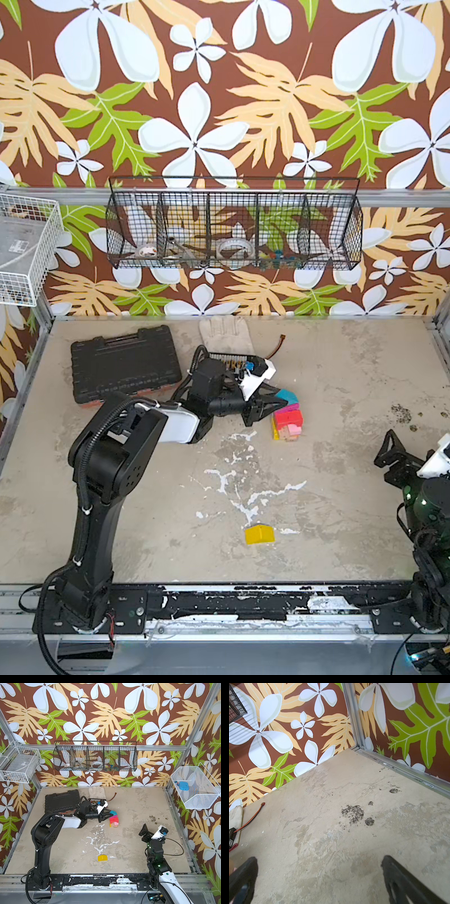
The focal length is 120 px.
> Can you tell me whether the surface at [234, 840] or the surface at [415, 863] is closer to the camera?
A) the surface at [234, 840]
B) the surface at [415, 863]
B
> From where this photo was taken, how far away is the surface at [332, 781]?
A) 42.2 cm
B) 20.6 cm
A
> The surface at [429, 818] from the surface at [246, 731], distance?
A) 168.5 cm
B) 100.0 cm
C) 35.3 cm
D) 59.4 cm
D
